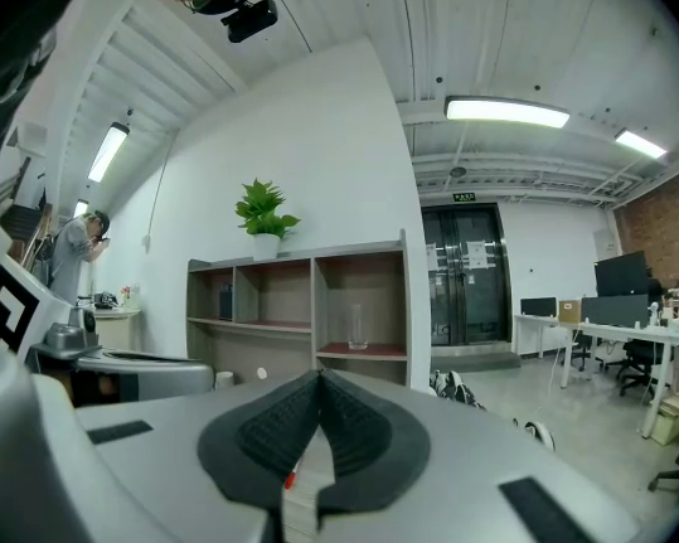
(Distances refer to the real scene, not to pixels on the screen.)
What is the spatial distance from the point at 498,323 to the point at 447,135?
291.9 centimetres

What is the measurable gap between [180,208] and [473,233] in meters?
3.924

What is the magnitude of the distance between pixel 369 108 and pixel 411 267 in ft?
2.372

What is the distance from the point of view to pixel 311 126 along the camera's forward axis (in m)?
0.765

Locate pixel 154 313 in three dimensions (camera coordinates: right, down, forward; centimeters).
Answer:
(-131.4, 29.0, 98.6)

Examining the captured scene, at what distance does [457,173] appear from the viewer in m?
1.890

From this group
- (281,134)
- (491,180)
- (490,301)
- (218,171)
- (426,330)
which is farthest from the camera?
(490,301)

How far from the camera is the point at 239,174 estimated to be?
2.806 ft

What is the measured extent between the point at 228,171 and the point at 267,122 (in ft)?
1.158

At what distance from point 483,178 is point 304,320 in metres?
3.402

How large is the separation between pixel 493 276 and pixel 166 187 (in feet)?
14.469

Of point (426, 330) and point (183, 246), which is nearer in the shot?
point (426, 330)

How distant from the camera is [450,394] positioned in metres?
1.193

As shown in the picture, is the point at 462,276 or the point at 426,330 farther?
the point at 462,276

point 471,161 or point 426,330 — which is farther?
point 471,161

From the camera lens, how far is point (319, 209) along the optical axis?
27.22 inches

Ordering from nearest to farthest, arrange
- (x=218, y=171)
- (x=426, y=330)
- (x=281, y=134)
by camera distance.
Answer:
(x=426, y=330) < (x=281, y=134) < (x=218, y=171)

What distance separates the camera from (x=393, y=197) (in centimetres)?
62.2

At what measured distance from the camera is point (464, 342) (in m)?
2.787

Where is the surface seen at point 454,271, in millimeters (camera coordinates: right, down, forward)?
(1954, -9, 2997)

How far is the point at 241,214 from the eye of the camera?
58.0cm

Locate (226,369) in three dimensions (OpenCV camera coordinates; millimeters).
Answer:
(-520, 455, 728)

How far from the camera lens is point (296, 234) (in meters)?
0.705
